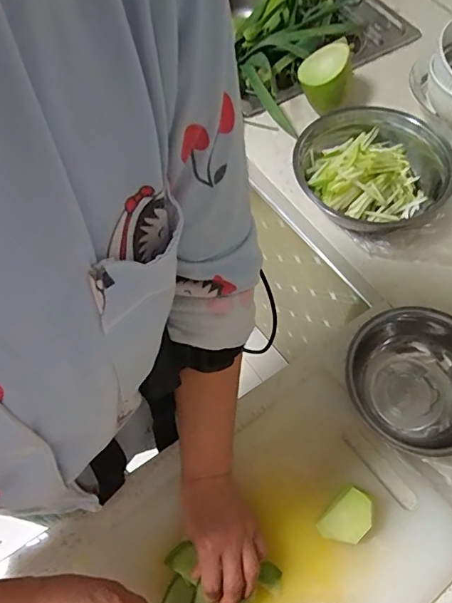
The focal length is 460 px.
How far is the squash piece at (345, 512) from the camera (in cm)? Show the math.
Opposite edges: (364, 491), (328, 540)
True size ≈ 6.7 cm
Apparent size = √((364 - 328)² + (540 - 491)²) = 61 px
Depth = focal length × true size / apparent size = 460 × 6.7 / 61 = 50.5 cm
